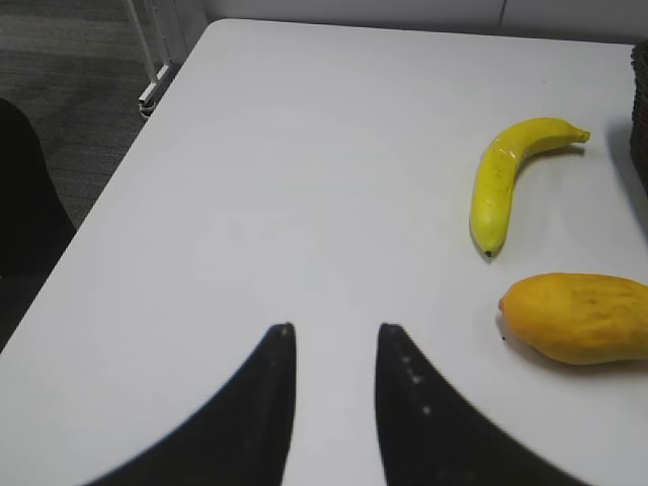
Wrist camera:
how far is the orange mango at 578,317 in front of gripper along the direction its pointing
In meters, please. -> 0.159 meters.
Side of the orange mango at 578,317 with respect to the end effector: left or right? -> Right.
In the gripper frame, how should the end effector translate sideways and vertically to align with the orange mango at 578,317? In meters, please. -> Right: 0.147 meters, down: 0.081 meters.
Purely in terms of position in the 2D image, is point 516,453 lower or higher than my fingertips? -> Lower.
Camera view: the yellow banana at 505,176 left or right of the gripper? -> Right.
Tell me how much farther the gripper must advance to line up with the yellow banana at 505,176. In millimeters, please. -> 288 millimeters.
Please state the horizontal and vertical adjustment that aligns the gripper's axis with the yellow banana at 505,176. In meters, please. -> Right: 0.140 meters, down: 0.030 meters.
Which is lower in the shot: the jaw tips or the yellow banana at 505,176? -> The jaw tips.
